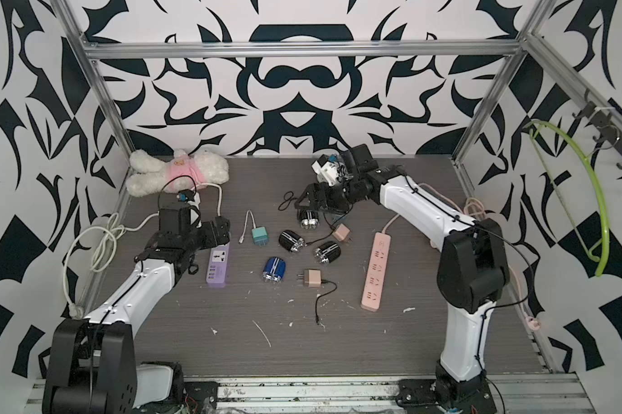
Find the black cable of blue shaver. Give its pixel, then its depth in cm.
(324, 280), 92.1 cm
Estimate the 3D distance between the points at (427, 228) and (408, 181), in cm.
10.8
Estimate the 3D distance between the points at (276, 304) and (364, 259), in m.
0.278
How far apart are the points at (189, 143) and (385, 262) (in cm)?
76.4
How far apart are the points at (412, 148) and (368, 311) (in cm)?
64.8
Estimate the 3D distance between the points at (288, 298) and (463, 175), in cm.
80.3
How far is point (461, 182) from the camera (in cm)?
119.9
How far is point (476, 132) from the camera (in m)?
1.154
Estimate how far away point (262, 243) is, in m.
0.986
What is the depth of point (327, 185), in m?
0.826
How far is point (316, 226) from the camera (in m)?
1.022
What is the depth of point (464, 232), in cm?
54.0
